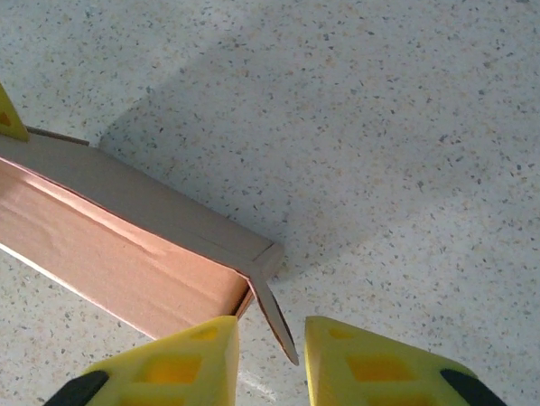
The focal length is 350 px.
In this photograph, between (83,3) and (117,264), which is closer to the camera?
(117,264)

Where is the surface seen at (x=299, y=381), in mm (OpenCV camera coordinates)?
(19, 114, 226)

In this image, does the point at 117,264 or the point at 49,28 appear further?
the point at 49,28

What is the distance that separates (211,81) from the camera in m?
0.24

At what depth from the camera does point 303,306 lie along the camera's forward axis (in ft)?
0.74

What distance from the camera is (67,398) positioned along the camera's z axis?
0.187 feet

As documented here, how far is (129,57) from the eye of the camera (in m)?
0.24

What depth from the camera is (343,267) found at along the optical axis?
0.737ft

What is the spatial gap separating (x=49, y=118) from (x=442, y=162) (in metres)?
0.27

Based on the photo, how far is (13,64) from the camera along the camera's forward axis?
0.825 ft

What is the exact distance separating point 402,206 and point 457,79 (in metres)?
0.09

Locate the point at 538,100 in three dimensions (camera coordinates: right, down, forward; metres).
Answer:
(0.164, -0.062, 0.215)

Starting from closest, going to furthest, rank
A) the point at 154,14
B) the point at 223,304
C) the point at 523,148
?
the point at 223,304
the point at 523,148
the point at 154,14

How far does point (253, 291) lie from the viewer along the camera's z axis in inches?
4.94

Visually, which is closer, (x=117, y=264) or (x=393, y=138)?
(x=117, y=264)

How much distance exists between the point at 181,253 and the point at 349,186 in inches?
5.11

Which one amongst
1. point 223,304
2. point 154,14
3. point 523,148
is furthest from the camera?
point 154,14

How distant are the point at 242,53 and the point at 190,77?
1.52 inches

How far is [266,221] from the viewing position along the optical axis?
9.07 inches

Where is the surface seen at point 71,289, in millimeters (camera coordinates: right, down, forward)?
(-77, 34, 135)

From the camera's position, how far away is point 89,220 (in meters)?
0.13

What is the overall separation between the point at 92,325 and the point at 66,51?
0.19 metres

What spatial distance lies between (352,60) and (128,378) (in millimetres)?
220
